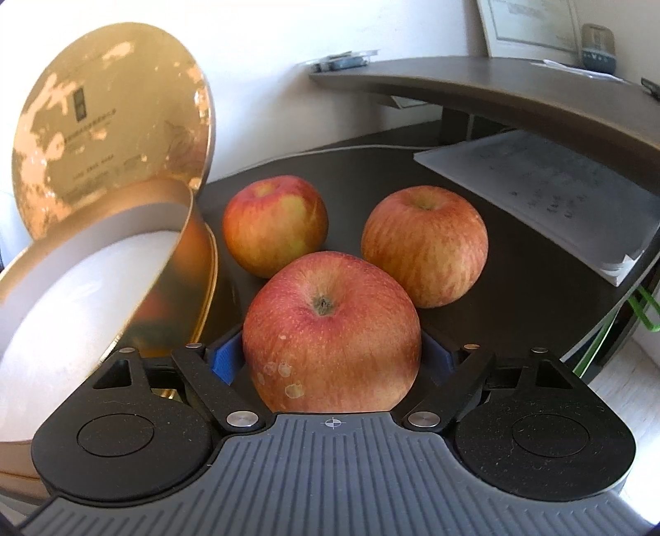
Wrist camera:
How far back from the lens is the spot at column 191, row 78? 30.1 centimeters.
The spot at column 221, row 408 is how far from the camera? The spot at column 221, row 408 sits about 6.0 centimeters away.
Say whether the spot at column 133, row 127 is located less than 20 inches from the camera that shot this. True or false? true
